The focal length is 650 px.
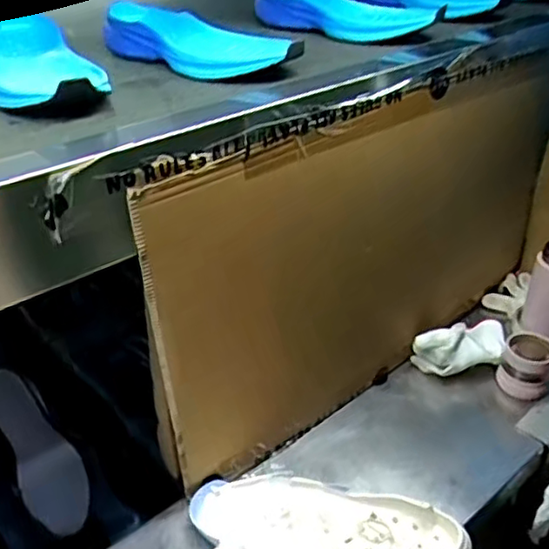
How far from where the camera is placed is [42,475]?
78.2cm

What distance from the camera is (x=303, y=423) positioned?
2.686 feet

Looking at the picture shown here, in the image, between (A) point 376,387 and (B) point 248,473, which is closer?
(B) point 248,473

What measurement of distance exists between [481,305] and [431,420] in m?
0.263

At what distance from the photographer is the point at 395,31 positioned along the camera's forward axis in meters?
0.788

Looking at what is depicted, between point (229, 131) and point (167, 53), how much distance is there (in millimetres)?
195

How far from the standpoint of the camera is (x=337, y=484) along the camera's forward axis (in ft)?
2.413

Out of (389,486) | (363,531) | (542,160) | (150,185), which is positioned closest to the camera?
(150,185)

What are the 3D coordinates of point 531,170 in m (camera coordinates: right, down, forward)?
(0.408, -0.166, 1.025)

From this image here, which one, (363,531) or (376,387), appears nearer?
(363,531)

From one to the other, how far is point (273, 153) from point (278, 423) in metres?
0.360

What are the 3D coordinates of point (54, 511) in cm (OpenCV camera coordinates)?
(-25.9, 27.9, 76.0)

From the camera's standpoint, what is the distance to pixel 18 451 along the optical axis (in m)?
0.789

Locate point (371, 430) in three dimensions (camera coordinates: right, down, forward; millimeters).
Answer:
(127, 205, 846)

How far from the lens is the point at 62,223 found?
48.1 cm

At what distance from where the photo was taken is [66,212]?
481 mm

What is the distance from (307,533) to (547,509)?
349 millimetres

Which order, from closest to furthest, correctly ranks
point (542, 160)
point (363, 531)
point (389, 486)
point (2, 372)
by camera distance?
point (363, 531) < point (389, 486) < point (2, 372) < point (542, 160)

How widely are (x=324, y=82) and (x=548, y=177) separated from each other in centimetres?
54.4

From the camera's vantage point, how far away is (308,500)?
702 millimetres

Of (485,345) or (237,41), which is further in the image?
(485,345)

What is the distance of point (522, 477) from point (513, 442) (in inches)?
1.91

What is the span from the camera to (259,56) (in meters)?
0.649
